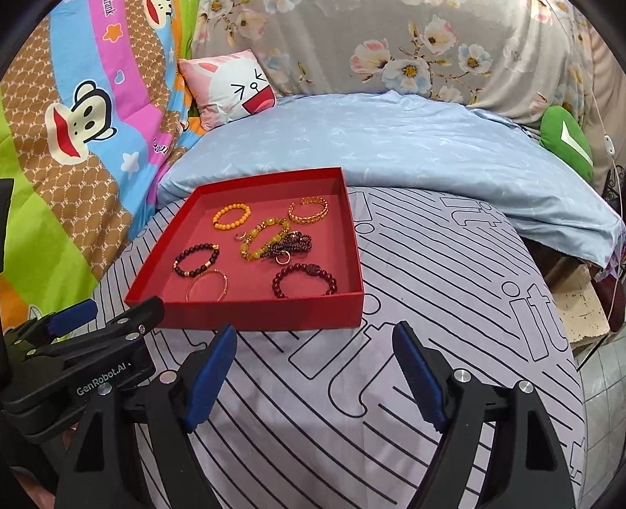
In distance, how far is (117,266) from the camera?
12.69 inches

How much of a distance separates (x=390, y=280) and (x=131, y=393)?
241 millimetres

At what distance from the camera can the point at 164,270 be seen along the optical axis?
0.902ft

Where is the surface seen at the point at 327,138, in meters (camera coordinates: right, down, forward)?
(0.032, -0.260, 0.506)

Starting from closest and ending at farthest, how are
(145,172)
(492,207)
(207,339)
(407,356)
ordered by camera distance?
(407,356) < (207,339) < (492,207) < (145,172)

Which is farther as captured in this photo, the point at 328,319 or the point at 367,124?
the point at 367,124

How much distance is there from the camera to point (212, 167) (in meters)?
0.459

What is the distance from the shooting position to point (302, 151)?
458 millimetres

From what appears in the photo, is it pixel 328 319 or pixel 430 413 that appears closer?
pixel 430 413

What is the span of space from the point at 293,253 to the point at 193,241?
0.531 feet

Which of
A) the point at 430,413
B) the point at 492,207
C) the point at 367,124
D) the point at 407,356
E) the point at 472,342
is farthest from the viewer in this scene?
the point at 367,124

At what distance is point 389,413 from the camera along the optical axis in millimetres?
152

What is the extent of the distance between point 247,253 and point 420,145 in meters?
0.421

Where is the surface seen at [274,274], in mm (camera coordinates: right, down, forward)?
(-44, 22, 272)

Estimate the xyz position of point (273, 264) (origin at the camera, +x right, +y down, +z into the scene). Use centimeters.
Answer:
(-4.6, 1.1, 28.4)

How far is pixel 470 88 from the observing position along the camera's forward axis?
750mm

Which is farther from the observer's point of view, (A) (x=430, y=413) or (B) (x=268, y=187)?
(B) (x=268, y=187)

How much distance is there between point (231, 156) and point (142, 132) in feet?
0.796

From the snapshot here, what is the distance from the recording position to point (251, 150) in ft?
1.630

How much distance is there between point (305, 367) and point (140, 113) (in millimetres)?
670

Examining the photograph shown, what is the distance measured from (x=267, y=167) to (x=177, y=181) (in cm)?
21.4

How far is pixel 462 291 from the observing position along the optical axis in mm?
224

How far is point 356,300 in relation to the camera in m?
0.183
